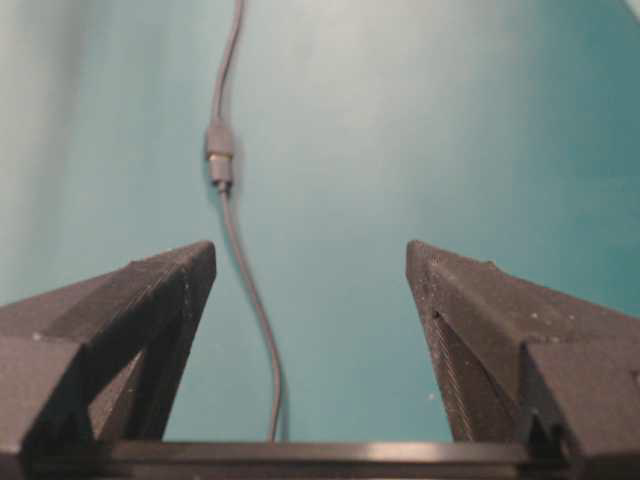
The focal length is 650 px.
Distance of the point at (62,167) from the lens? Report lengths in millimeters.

~405 millimeters

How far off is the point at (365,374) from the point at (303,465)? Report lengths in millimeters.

~270 millimeters

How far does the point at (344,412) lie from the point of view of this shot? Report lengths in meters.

~0.320 meters

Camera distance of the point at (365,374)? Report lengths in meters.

~0.334 meters

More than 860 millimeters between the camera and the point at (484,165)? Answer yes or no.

No

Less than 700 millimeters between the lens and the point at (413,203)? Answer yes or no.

Yes

